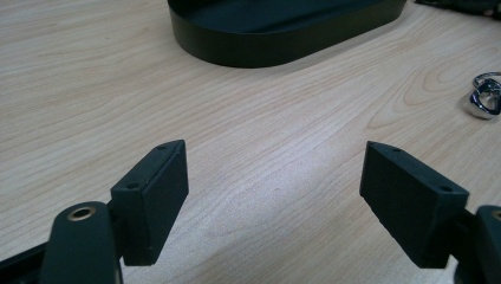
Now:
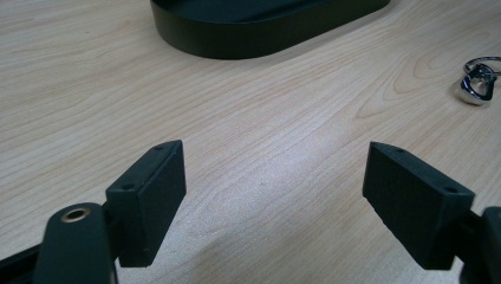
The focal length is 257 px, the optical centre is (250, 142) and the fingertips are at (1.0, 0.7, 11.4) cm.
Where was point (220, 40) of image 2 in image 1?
[236, 49]
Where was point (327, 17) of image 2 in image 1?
[340, 29]
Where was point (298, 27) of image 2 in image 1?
[311, 38]
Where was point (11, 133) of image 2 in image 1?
[38, 133]
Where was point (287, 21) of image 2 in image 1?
[301, 33]
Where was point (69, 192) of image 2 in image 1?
[93, 191]
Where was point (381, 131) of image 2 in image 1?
[391, 141]
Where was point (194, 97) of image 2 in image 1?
[211, 103]
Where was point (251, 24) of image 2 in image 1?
[264, 34]
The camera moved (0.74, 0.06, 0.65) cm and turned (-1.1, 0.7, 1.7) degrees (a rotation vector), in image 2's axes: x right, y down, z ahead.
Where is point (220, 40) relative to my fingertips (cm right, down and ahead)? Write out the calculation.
Same point in image 1: (236, 49)
Lens distortion: small
Corrected for the turn = (236, 49) rotated by (1.1, -0.7, -1.7) degrees = (230, 44)
Disparity in x = 230 - 220 = 10 px
Pixels from centre = 230 - 250 = -20 px
Depth = (focal length * move right - pixels from centre * move ahead) / disparity = (257 * 0.74 - (-20) * 0.65) / 10 = (190.18 - (-13)) / 10 = 203.18 / 10 = 20.3 cm
Right of the camera = (x - centre x) * depth / focal length = (220 - 250) * 20.3 / 257 = -2.4 cm
Down from the camera = (y - centre y) * depth / focal length = (40 - 142) * 20.3 / 257 = -8.1 cm
From the fingertips = (right, down, depth) - fingertips = (-2.4, -8.1, 20.3) - (1.0, 0.7, 11.4) = (-3.4, -8.8, 8.9) cm
If I closed now, would that point be between the fingertips? no
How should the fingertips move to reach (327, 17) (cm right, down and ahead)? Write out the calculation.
Same point in image 1: (340, 29)
Lens distortion: small
Corrected for the turn = (340, 29) rotated by (1.1, -0.7, -1.7) degrees = (334, 21)
Disparity in x = 334 - 327 = 7 px, too small to triangulate
Depth by eye: about 23.5 cm
Right of the camera = (x - centre x) * depth / focal length = (327 - 250) * 23.5 / 257 = 7.0 cm
Down from the camera = (y - centre y) * depth / focal length = (17 - 142) * 23.5 / 257 = -11.4 cm
From the fingertips = (right, down, depth) - fingertips = (7.0, -11.4, 23.5) - (1.0, 0.7, 11.4) = (6.0, -12.1, 12.1) cm
If I closed now, would that point be between the fingertips? no
